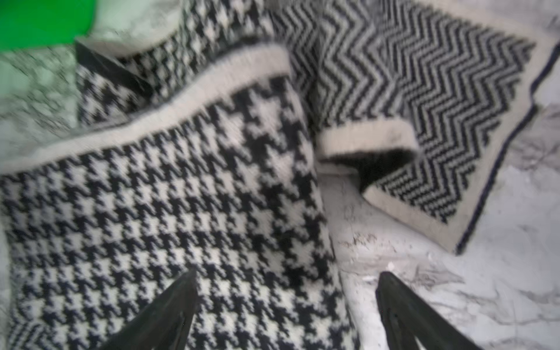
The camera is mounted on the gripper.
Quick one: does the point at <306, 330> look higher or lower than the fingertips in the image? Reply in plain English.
The point at <306, 330> is lower in the image.

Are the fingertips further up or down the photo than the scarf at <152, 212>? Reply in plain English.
In the photo, the fingertips appear further down.

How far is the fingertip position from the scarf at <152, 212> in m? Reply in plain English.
0.135m away.

